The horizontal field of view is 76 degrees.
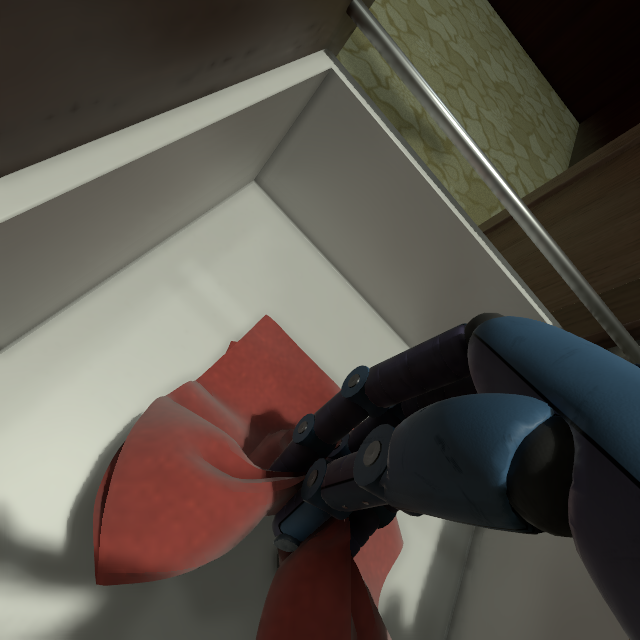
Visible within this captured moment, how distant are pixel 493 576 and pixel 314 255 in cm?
26.9

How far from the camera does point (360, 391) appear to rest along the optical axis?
6.32 inches

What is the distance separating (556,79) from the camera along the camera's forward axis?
235.3 centimetres

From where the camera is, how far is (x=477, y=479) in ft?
0.272

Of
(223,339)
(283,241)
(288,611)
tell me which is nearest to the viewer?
(288,611)

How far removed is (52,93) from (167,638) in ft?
0.749

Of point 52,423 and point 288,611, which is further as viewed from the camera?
point 52,423

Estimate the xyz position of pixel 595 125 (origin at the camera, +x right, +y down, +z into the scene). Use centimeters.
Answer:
(145.3, -102.6, 217.3)

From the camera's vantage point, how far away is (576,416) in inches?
3.00

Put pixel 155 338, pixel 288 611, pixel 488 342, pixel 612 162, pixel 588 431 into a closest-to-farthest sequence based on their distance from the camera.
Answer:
1. pixel 588 431
2. pixel 488 342
3. pixel 288 611
4. pixel 155 338
5. pixel 612 162

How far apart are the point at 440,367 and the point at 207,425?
0.312 ft

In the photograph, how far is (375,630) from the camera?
148 millimetres

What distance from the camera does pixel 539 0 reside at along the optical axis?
2.186 m

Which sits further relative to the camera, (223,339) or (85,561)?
(223,339)

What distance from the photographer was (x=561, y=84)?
2.356m

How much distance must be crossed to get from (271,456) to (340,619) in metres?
0.083

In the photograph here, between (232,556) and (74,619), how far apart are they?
2.92 inches

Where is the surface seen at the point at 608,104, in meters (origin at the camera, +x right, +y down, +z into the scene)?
(1.604, -1.198, 2.291)

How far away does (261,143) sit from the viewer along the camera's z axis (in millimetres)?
264

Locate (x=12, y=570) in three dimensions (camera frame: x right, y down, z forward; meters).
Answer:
(-0.130, 0.106, 0.174)

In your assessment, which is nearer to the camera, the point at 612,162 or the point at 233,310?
the point at 233,310

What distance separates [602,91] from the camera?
7.507 ft

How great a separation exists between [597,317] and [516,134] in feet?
5.912
